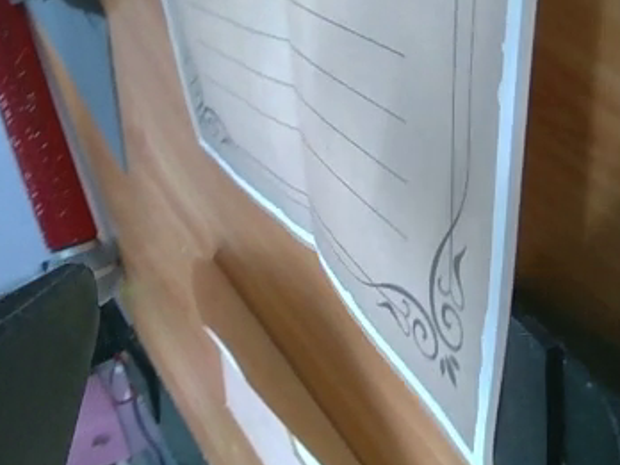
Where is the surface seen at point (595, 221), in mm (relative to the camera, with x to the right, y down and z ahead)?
(46, -2, 123)

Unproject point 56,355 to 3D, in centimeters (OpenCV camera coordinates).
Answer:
(-4.1, 2.0, 12.5)

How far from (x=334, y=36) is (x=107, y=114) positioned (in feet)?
0.89

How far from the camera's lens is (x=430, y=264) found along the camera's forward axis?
15.4cm

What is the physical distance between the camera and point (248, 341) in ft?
1.02

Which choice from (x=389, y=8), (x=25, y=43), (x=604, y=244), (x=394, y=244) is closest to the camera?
(x=604, y=244)

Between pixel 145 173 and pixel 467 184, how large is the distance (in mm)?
282

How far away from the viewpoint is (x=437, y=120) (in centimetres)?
14.0

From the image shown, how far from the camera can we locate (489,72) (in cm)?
12.1

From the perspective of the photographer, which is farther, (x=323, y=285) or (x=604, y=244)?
(x=323, y=285)

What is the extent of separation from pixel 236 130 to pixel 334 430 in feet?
0.37

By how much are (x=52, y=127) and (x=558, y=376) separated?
496mm

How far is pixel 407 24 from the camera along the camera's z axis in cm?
14.0

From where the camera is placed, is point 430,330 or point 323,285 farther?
point 323,285

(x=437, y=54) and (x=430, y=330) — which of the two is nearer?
(x=437, y=54)

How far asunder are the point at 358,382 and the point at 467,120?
12.8 cm

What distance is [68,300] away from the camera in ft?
0.43

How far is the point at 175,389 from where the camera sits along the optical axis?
1.847 ft

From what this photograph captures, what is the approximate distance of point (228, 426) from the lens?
1.448 feet

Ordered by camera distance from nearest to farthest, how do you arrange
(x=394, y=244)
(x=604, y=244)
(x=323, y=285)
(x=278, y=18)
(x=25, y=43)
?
(x=604, y=244) < (x=394, y=244) < (x=278, y=18) < (x=323, y=285) < (x=25, y=43)

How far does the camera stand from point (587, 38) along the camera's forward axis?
11.0cm

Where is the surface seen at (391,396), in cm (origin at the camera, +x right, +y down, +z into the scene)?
(2.3, 4.7, 22.2)

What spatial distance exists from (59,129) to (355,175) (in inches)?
16.17
